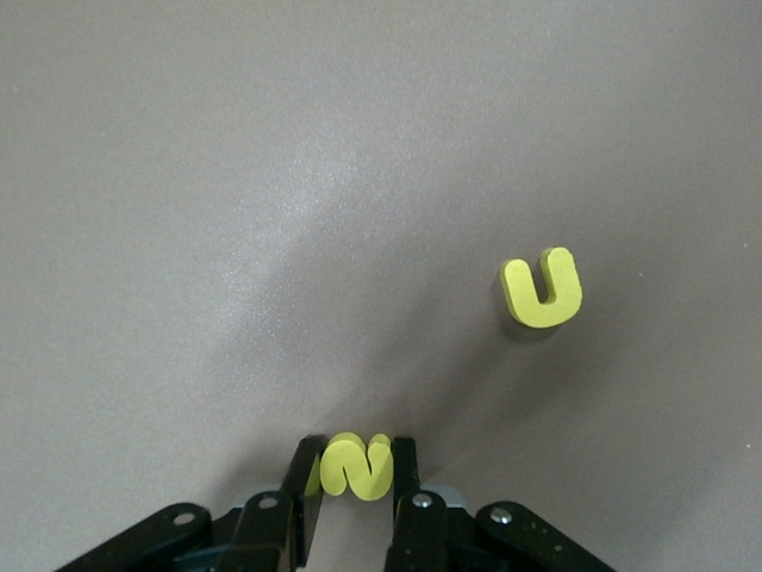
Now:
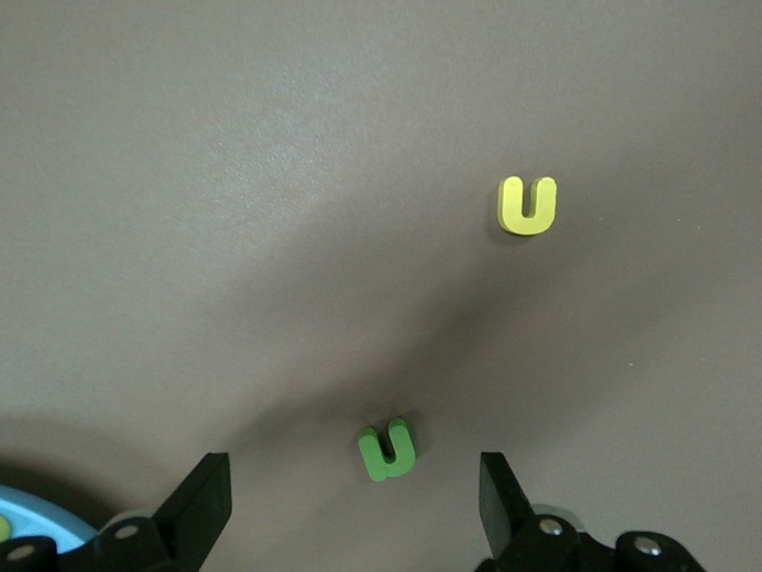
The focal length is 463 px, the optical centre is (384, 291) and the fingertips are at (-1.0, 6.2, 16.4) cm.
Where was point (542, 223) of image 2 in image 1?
[568, 306]
